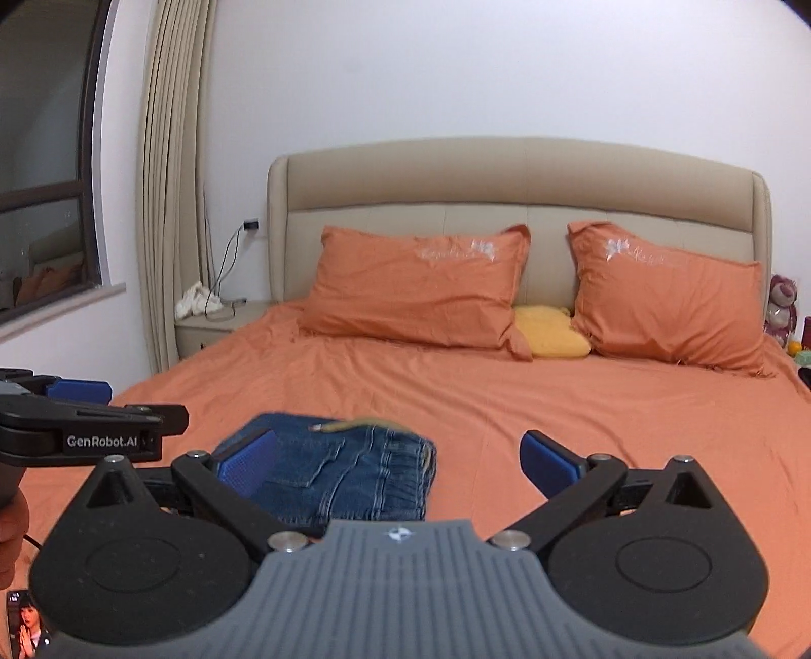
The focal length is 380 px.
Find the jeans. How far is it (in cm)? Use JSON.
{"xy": [364, 472], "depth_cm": 46.7}
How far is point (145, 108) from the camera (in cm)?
108.4
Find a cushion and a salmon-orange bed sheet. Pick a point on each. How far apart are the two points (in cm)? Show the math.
Cushion: at (449, 291), depth ≈ 97.3 cm
Salmon-orange bed sheet: at (482, 397), depth ≈ 73.7 cm
Offset across the image ≈ 24.6 cm
Depth offset = 97.3 − 73.7 = 23.6 cm
Distance = √(offset across the image² + depth offset²) = √(24.6² + 23.6²) = 34.1 cm
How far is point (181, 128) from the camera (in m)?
1.235
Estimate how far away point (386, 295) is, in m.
1.027
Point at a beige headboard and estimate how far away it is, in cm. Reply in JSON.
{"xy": [466, 184], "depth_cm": 115.5}
